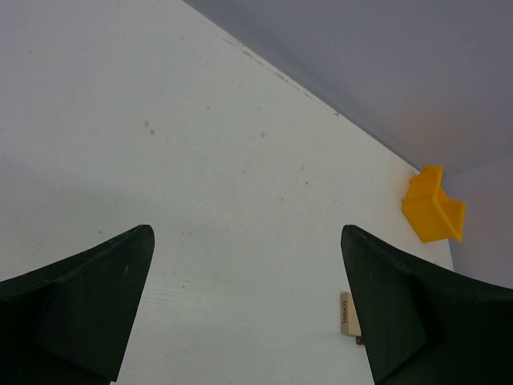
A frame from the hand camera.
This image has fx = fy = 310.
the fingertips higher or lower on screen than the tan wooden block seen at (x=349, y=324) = higher
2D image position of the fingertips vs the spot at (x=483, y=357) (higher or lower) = higher
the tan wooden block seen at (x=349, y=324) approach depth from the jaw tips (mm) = 82
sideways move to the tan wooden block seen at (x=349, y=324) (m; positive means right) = +0.140
